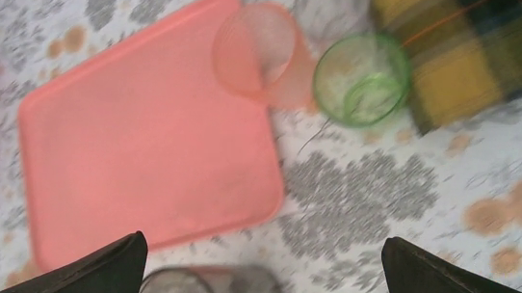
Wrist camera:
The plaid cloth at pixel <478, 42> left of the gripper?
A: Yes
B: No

B: No

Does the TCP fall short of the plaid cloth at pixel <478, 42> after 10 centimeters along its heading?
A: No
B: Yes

B: Yes

